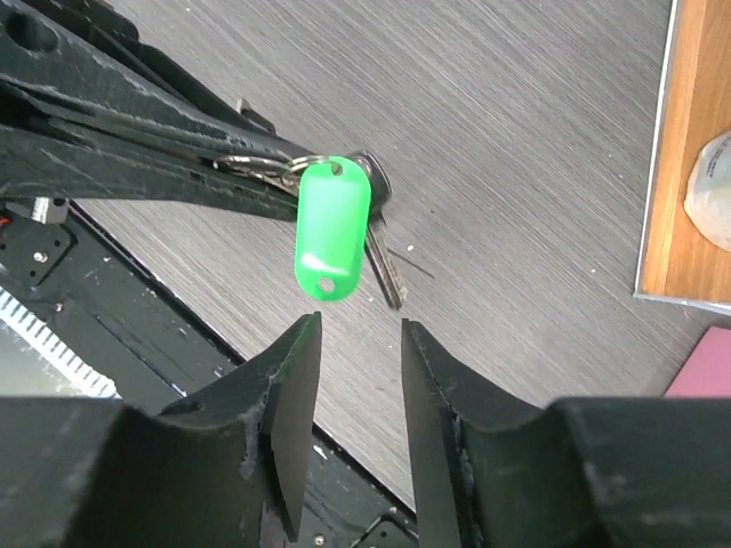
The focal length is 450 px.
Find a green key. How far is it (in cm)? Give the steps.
Position in the image: (334, 208)
Opposite edges: (328, 301), (336, 157)
Size in pixels = √((336 - 328)² + (301 - 157)²) = 144 px
Real size ≈ 4.7 cm
Depth = focal length × real size / size in pixels = 450 × 4.7 / 144 = 14.7 cm
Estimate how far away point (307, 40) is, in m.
0.42
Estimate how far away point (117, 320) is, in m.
0.45
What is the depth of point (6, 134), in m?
0.10
